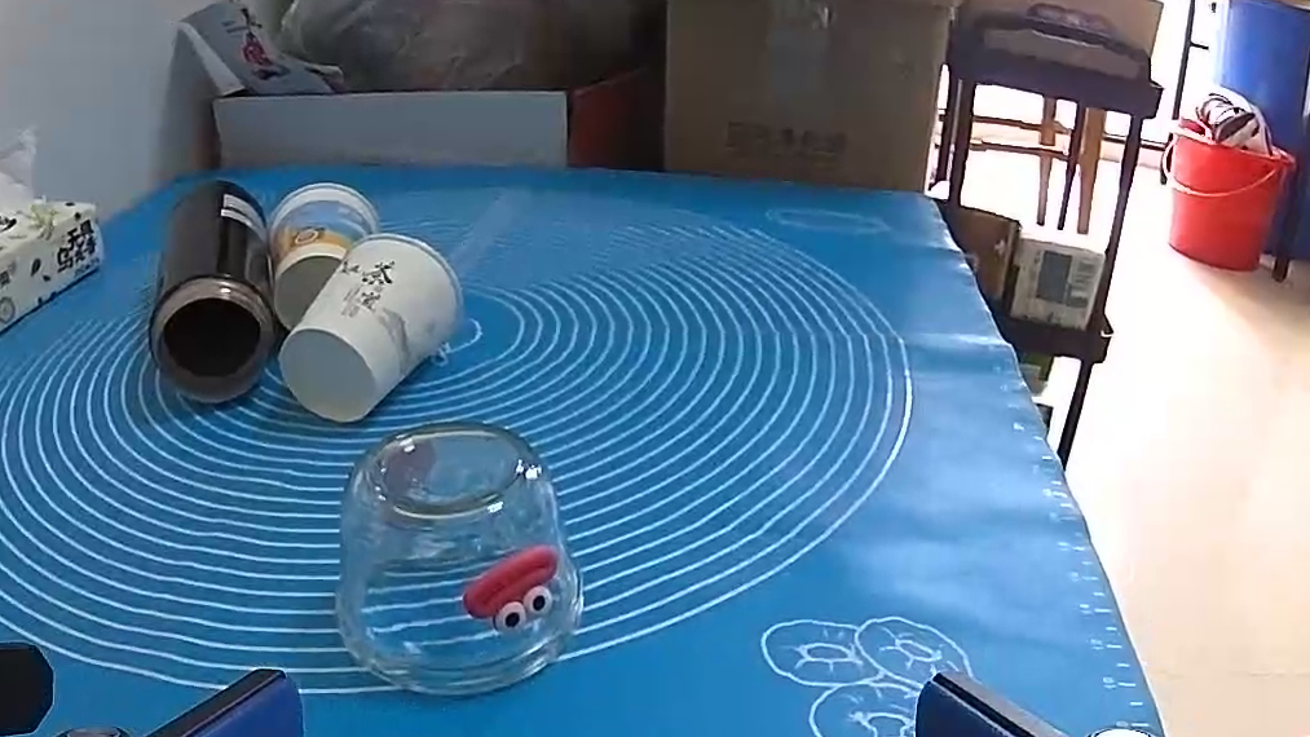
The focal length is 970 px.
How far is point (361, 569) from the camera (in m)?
0.28
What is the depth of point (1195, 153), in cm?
194.4
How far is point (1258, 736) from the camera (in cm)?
83.2
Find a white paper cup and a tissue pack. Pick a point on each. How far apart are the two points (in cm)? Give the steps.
White paper cup: at (387, 304), depth ≈ 42.9 cm
Tissue pack: at (21, 257), depth ≈ 53.3 cm
Difference across the image ≈ 29.3 cm
Depth difference = 53.3 − 42.9 = 10.4 cm
Straight-line distance = √(difference across the image² + depth difference²) = √(29.3² + 10.4²) = 31.1 cm
